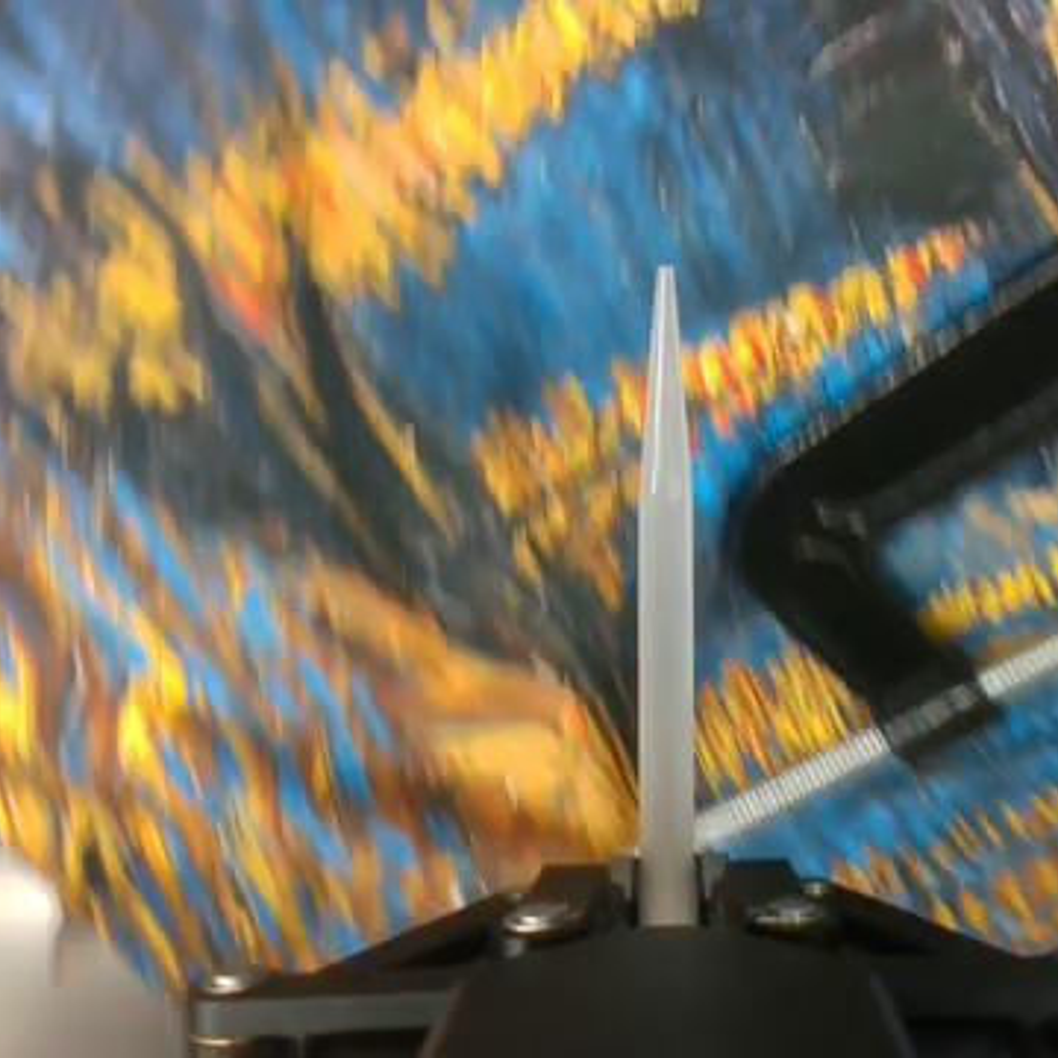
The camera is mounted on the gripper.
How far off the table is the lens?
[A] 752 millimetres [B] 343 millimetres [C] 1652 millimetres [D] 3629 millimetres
[B] 343 millimetres
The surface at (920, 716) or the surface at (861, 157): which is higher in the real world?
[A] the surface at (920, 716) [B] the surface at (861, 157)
[A] the surface at (920, 716)
